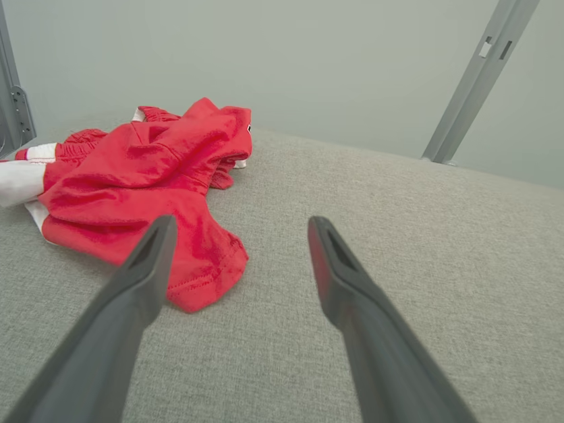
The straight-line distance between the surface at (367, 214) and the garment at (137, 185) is 20.1 cm.
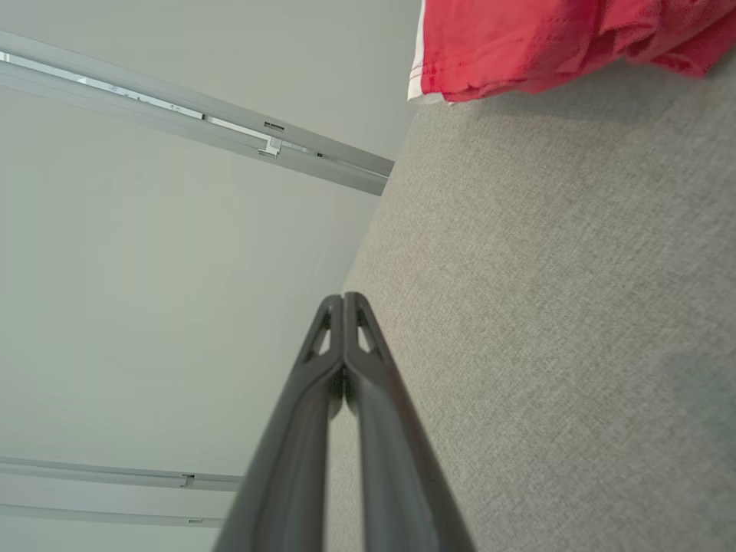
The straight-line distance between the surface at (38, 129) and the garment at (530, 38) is 76.4 cm.
